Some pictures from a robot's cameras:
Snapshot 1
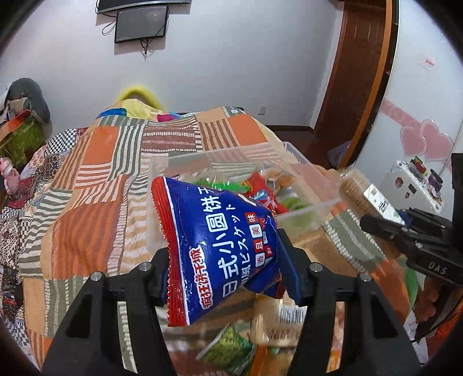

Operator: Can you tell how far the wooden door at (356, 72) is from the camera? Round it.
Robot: That's 49 inches.
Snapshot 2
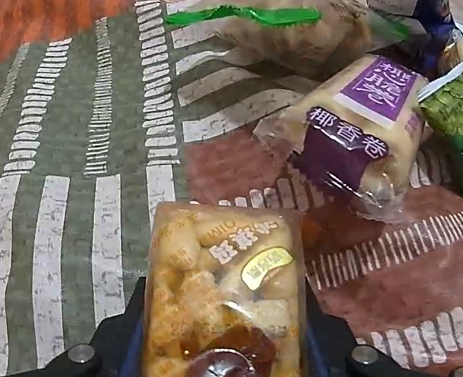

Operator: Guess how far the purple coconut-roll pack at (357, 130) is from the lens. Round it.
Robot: About 4 inches.
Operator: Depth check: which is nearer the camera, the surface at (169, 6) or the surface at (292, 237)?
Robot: Looks like the surface at (292, 237).
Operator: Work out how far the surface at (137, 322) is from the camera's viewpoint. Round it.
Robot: I'd estimate 3 inches.
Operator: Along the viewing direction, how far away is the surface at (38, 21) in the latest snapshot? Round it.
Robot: Roughly 9 inches.
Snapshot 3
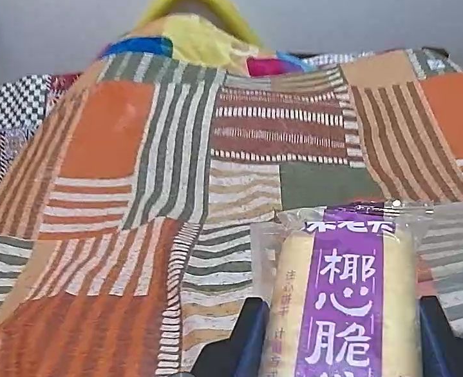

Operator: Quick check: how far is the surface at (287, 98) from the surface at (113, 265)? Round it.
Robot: roughly 13 inches
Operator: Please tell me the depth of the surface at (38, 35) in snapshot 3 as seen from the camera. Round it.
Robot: Depth: 53 inches.
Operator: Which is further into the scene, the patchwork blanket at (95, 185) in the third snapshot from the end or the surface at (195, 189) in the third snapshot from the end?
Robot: It's the patchwork blanket at (95, 185) in the third snapshot from the end.
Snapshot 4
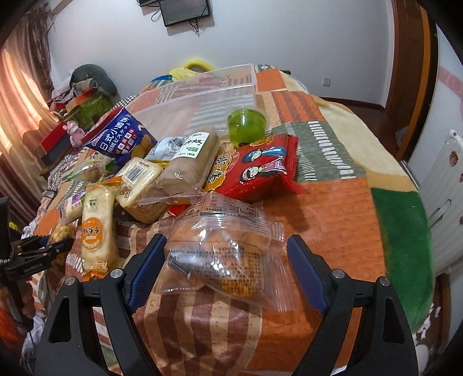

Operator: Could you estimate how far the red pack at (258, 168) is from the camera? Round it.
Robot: Depth: 5 inches.
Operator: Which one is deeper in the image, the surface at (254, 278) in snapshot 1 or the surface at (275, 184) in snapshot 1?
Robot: The surface at (275, 184) in snapshot 1 is farther.
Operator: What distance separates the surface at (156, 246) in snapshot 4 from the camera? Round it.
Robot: Somewhere near 4 inches.
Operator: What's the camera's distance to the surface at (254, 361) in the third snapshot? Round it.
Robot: 4 inches from the camera.
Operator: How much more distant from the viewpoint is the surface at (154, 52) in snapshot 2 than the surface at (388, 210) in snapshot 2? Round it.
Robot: It's 4 inches farther away.
